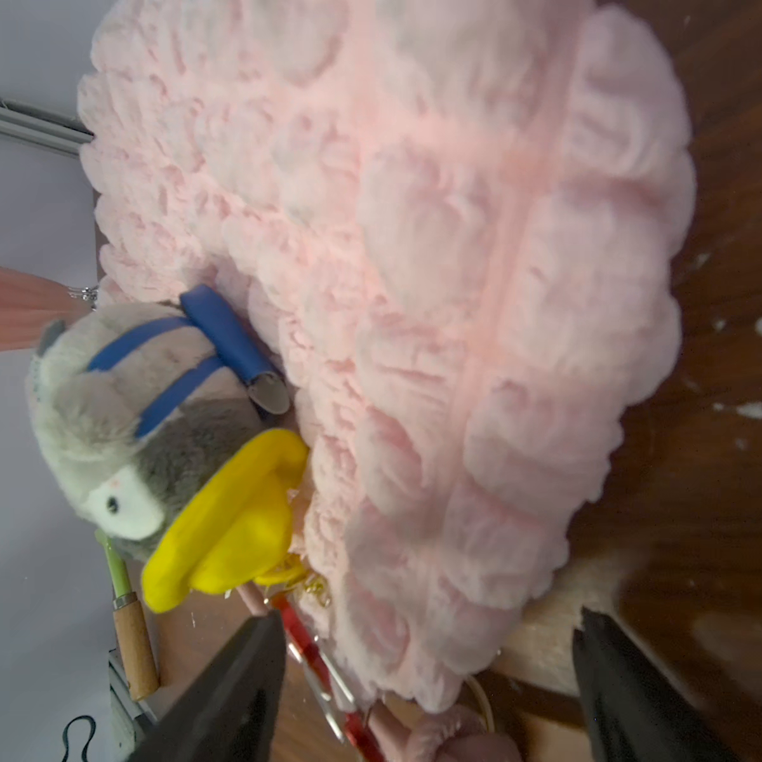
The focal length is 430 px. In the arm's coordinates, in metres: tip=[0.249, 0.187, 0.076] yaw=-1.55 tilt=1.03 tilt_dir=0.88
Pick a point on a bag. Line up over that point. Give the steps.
Bag: at (446, 331)
Going straight down, the gripper lands at: (406, 624)
Error right in the image ~ 0.024 m
Error up in the image ~ 0.056 m
Image right, in the arm's axes = (cos(yaw), sin(yaw)) = (cos(-1.55), sin(-1.55)) = (0.021, -1.000)
Image up, in the arm's axes = (-sin(yaw), cos(yaw)) = (1.000, 0.021)
Move = error right * image right + error up * image up = 0.024 * (0.021, -1.000) + 0.056 * (1.000, 0.021) = (0.057, -0.023) m
Goal = tip + move = (0.249, 0.187) + (0.057, -0.023) = (0.306, 0.164) m
Length of the move = sqrt(0.057**2 + (-0.023)**2) = 0.061 m
Lined up before the move (within 0.02 m)? 0.061 >= 0.02, so no
